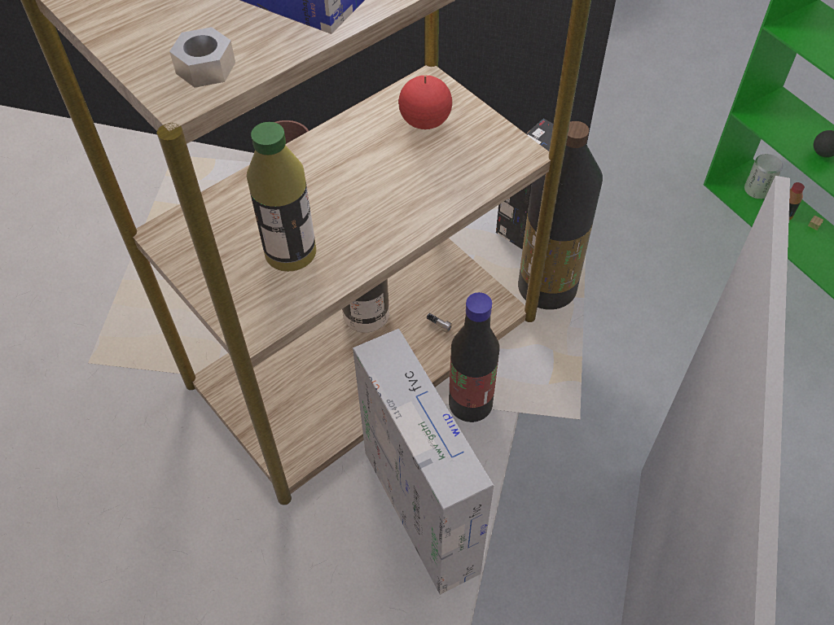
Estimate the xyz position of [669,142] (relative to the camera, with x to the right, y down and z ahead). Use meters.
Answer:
(0.750, -0.504, 2.656)

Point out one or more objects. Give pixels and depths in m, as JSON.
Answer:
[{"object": "box", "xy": [423, 461], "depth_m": 0.886}, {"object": "bolt", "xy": [440, 322], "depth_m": 1.255}]

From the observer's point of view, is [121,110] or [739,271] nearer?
[739,271]

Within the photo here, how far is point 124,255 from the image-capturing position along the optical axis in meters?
1.370

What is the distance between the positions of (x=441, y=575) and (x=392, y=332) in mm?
283

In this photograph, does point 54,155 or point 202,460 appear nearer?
point 202,460

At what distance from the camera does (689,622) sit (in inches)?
47.46

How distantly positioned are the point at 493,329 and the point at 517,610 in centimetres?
85.2

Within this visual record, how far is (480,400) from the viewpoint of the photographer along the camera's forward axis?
1.153 meters

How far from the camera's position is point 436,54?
1115 mm

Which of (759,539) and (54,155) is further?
(54,155)

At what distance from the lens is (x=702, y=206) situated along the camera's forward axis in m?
2.509

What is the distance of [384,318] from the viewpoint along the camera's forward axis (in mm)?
1253

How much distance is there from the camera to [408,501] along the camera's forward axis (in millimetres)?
1015

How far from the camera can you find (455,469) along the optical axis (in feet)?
2.888

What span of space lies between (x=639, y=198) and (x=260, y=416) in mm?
1822

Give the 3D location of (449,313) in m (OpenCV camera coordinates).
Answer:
(0.047, 0.002, 1.279)

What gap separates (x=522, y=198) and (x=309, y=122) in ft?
2.322
